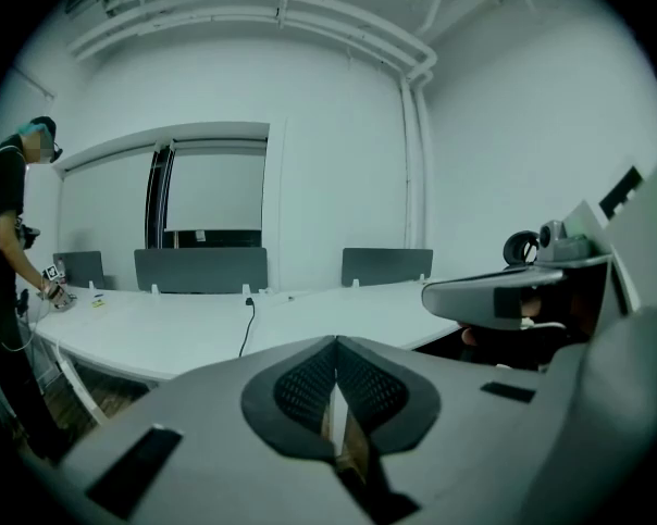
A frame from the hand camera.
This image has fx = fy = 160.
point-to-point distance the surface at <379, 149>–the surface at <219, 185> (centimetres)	118.0
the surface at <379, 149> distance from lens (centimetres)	106.9
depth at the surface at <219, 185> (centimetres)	93.5
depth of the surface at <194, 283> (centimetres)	74.6
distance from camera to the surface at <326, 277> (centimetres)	106.7
